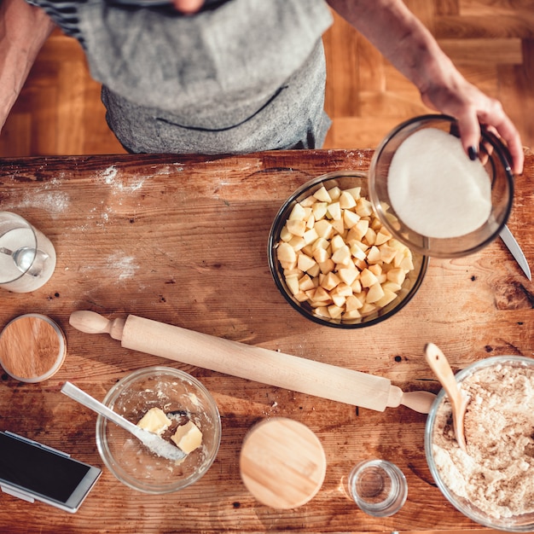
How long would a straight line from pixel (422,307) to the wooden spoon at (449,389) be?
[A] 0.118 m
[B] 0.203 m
A

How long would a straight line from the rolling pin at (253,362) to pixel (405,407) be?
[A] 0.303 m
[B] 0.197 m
B

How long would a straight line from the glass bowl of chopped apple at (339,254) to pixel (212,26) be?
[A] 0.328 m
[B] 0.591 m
A

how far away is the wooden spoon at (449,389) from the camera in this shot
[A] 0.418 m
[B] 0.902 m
B

